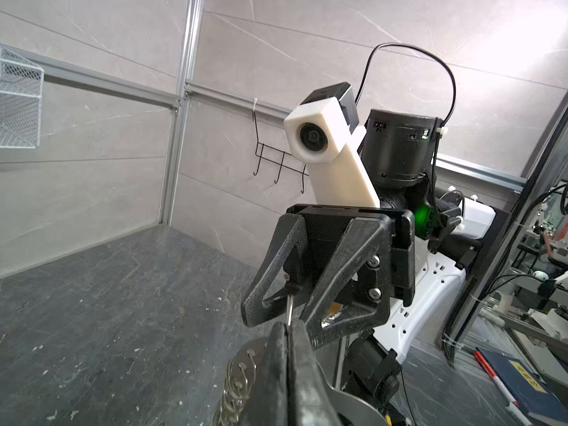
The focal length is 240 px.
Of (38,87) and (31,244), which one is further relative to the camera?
(31,244)

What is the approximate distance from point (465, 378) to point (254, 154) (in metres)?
0.83

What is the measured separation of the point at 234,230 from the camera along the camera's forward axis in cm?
87.9

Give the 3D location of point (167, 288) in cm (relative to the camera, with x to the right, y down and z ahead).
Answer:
(-29.5, 17.9, 62.2)

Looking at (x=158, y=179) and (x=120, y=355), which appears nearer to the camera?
(x=120, y=355)

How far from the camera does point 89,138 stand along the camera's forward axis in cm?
60.7

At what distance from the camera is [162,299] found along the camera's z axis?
0.59 metres

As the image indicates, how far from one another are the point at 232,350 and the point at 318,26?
2.609ft

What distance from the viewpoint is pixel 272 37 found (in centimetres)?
68.7

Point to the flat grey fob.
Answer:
[244,369]

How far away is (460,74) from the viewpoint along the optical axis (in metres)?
0.56

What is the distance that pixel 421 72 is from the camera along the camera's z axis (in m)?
0.59

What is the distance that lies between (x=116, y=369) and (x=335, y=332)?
1.559ft

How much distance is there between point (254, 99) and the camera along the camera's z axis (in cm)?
71.9

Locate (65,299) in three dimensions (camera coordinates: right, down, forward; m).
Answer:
(-0.457, 0.168, 0.517)

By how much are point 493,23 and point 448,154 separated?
286 millimetres

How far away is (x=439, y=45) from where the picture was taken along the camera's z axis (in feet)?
1.84

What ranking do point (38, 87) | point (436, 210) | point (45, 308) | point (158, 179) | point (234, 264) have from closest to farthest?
point (436, 210) → point (38, 87) → point (45, 308) → point (234, 264) → point (158, 179)
